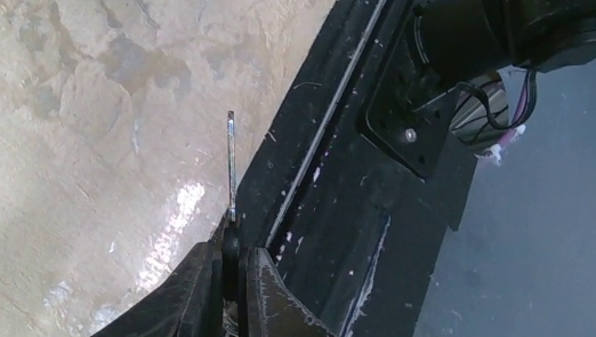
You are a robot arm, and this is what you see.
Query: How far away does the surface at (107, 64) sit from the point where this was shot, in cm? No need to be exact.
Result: 24 cm.
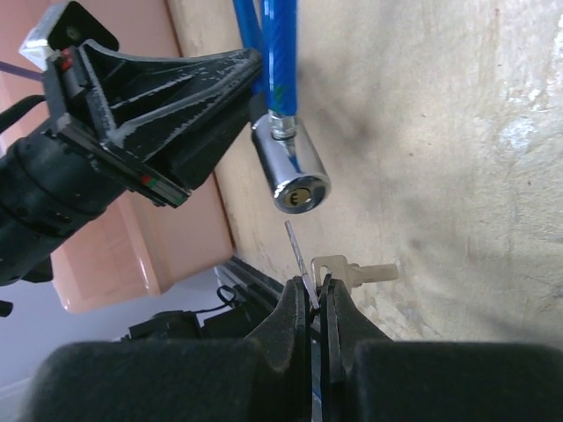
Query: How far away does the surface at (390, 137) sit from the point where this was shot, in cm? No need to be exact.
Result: 15 cm.
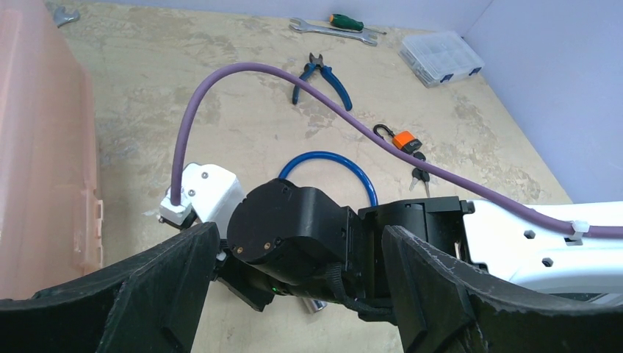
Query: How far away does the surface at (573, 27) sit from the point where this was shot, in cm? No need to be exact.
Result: 70 cm.
